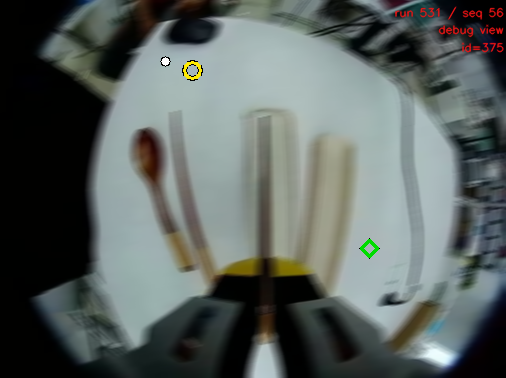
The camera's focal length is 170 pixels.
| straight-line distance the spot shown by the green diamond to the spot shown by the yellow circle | 401 millimetres |
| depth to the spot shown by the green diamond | 228 millimetres |
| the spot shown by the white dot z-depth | 178 millimetres |
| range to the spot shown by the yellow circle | 186 millimetres |
